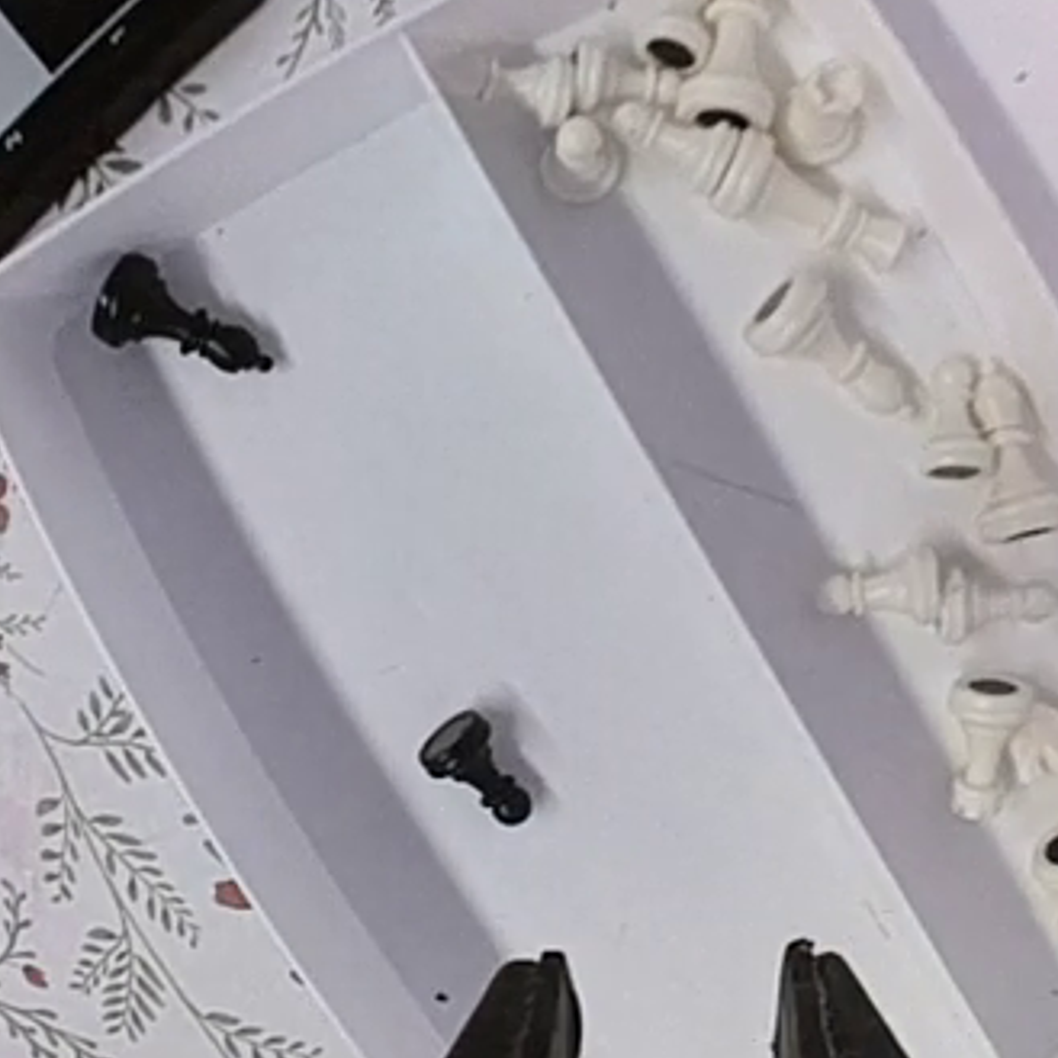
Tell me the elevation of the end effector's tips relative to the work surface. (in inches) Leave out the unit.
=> 4.9
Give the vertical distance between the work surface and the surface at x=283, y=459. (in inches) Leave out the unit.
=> 0.0
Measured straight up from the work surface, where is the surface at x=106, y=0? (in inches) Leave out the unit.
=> 0.6
